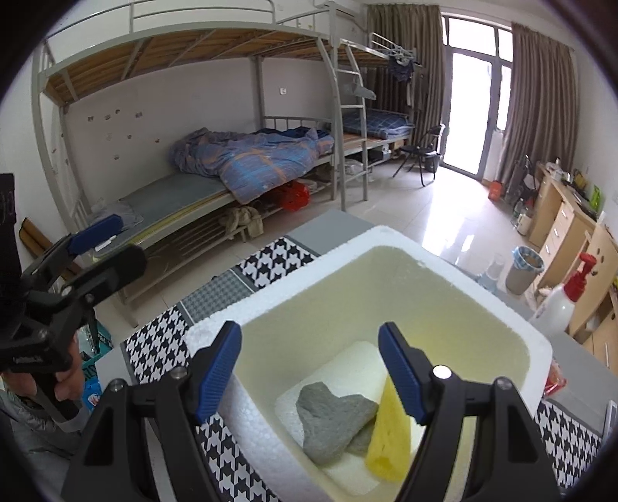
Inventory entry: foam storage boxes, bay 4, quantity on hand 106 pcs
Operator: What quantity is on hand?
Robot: 106 pcs
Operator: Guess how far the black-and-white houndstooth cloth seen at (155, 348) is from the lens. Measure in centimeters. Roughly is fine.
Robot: 27 cm
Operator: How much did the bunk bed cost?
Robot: I can't tell the bunk bed's price from the photo.
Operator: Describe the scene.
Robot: This is a bright dorm-style room with metal bunk beds along the left, desks on the right and a glass door between curtains at the back. In front, a white foam box holding a grey item and a yellow item sits on a table with a patterned cloth. A hand holds another gripper device at the left edge.
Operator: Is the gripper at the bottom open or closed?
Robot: It's open.
